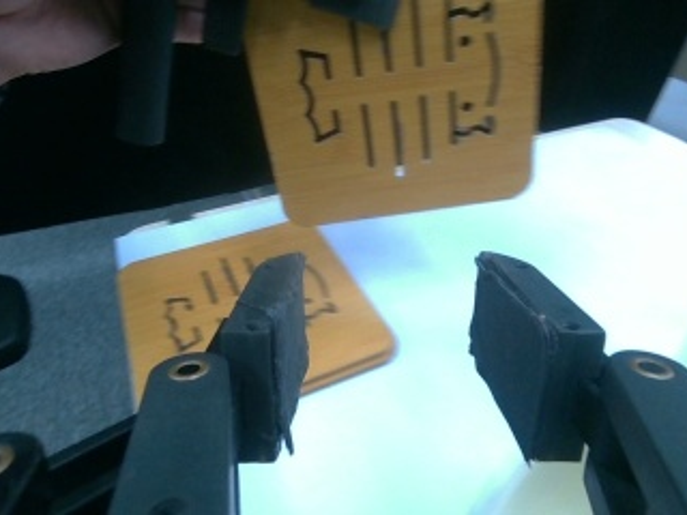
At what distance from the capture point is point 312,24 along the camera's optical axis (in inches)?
8.67

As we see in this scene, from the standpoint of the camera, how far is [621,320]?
289mm

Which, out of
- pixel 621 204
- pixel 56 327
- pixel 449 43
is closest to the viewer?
pixel 449 43

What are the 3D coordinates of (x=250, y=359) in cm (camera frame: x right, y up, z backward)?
(-1.5, -1.6, -7.4)

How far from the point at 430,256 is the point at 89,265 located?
116.9cm

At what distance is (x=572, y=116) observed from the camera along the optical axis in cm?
129.7

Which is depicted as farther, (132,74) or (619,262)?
(619,262)

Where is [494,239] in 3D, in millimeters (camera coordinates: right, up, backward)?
(115, 14, -353)

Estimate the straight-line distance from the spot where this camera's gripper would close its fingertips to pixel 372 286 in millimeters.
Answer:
202

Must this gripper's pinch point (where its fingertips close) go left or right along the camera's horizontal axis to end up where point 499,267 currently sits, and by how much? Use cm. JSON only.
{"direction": "right", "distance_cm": 2.1}

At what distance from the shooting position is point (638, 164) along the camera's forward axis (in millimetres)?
444

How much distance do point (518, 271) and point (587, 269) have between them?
0.273 meters

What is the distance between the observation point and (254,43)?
224 mm

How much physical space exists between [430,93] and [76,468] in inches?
8.63

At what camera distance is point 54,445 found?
861 mm

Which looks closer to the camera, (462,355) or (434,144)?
(434,144)

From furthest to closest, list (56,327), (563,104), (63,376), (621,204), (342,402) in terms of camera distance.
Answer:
(563,104)
(56,327)
(63,376)
(621,204)
(342,402)

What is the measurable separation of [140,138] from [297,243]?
5.06 inches

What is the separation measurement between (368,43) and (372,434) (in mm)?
191

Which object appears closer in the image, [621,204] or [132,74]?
[132,74]

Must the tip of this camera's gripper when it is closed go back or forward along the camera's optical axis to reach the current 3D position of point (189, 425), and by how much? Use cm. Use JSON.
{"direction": "back", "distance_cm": 5.5}

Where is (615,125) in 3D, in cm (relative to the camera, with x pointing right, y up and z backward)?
(32.9, 16.0, -56.0)

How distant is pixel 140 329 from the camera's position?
274 mm

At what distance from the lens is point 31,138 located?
3.314 ft

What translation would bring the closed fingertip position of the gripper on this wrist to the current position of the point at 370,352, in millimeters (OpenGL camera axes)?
(5, -46, -147)

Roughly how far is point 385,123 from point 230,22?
0.286 feet

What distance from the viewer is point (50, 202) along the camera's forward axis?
111.3 centimetres
